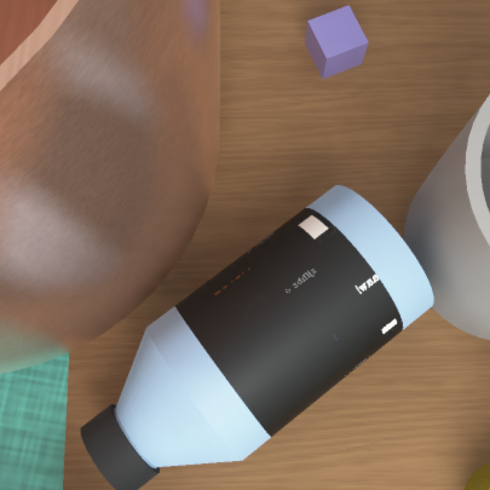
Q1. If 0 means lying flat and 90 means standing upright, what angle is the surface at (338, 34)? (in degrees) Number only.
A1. 0

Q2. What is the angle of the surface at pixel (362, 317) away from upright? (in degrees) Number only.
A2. 56

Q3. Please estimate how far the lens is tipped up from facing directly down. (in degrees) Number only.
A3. 12

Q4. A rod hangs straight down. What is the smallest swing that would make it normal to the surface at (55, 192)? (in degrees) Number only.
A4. 88

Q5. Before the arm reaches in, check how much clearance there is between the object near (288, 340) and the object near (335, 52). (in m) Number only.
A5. 0.063

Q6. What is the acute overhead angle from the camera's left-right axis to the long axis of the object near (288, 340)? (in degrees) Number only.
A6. 37

